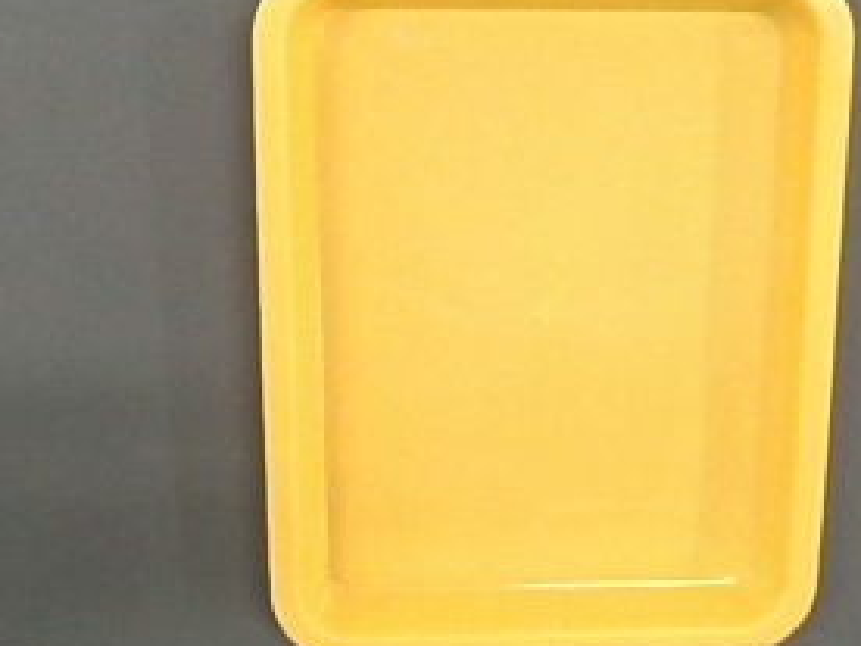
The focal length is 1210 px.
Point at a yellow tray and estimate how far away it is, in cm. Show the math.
Position in the image: (550, 182)
Edges: (263, 308), (834, 308)
Size in the image = 834 − 263 = 571 px
Physical size ≈ 26.6 cm
Distance = focal length × physical size / size in the image = 1210 × 26.6 / 571 = 56.4 cm
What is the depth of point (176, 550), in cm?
60.5
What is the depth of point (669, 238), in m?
0.581
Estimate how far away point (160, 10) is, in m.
0.552
